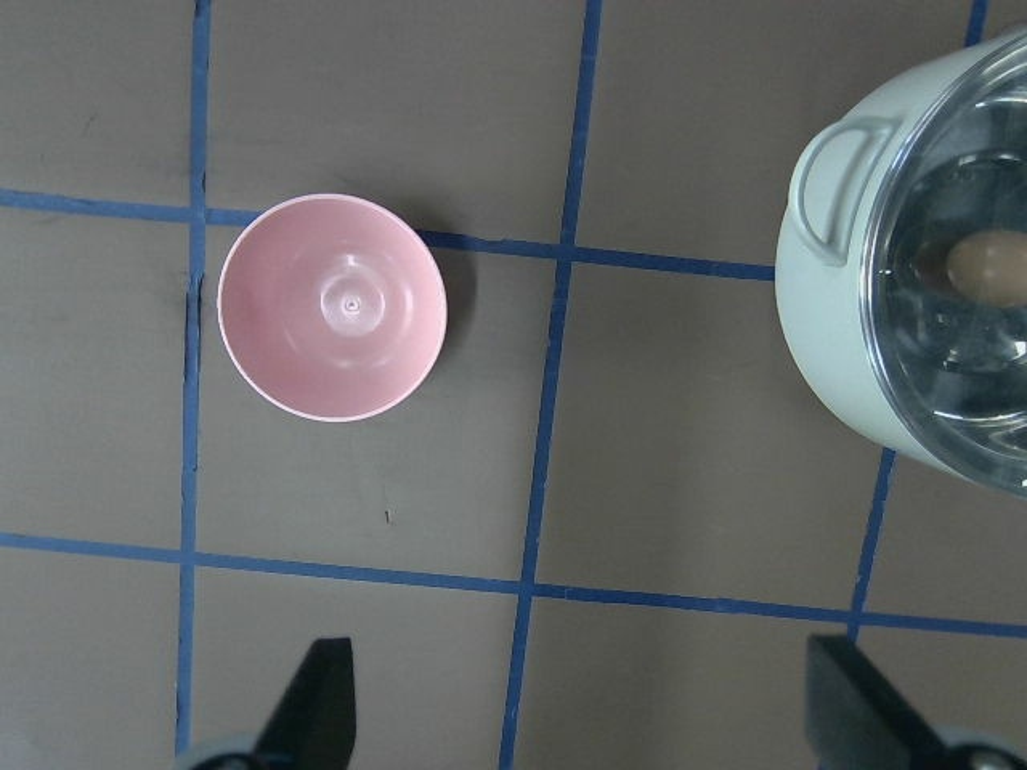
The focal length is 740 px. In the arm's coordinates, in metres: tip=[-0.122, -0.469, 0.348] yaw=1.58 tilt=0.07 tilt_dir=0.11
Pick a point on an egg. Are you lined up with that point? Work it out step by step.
Egg: pixel (986, 265)
Where the gripper would land: (533, 385)
Error right in the image ≈ 0.260 m
Error up in the image ≈ 0.079 m
Image right, in the arm's axes = (cos(yaw), sin(yaw)) = (cos(1.58), sin(1.58)) = (-0.009, 1.000)
Image up, in the arm's axes = (-sin(yaw), cos(yaw)) = (-1.000, -0.009)
Move = error right * image right + error up * image up = 0.260 * (-0.009, 1.000) + 0.079 * (-1.000, -0.009) = (-0.081, 0.259) m
Target = tip + move = (-0.122, -0.469) + (-0.081, 0.259) = (-0.203, -0.210) m
Length of the move = sqrt((-0.081)^2 + 0.259^2) = 0.271 m
Lined up (within 0.02 m)? 0.271 >= 0.02, so no
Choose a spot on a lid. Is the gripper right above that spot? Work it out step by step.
Lid: pixel (947, 236)
Where the gripper would land: (533, 385)
Error right in the image ≈ 0.245 m
Error up in the image ≈ 0.096 m
Image right, in the arm's axes = (cos(yaw), sin(yaw)) = (cos(1.58), sin(1.58)) = (-0.009, 1.000)
Image up, in the arm's axes = (-sin(yaw), cos(yaw)) = (-1.000, -0.009)
Move = error right * image right + error up * image up = 0.245 * (-0.009, 1.000) + 0.096 * (-1.000, -0.009) = (-0.098, 0.244) m
Target = tip + move = (-0.122, -0.469) + (-0.098, 0.244) = (-0.220, -0.225) m
Length of the move = sqrt((-0.098)^2 + 0.244^2) = 0.263 m
Lined up (within 0.02 m)? 0.263 >= 0.02, so no
